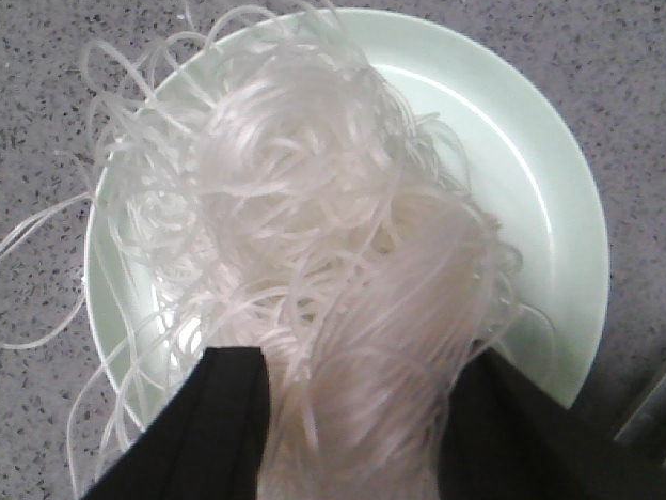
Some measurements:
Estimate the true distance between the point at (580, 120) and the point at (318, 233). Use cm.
roughly 14.8 centimeters
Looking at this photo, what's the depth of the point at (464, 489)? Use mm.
roughly 88 millimeters
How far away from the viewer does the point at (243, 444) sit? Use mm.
roughly 81 millimeters
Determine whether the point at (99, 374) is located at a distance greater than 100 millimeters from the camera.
yes
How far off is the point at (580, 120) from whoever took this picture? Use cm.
roughly 22.0 centimeters
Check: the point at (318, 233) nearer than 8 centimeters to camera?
no
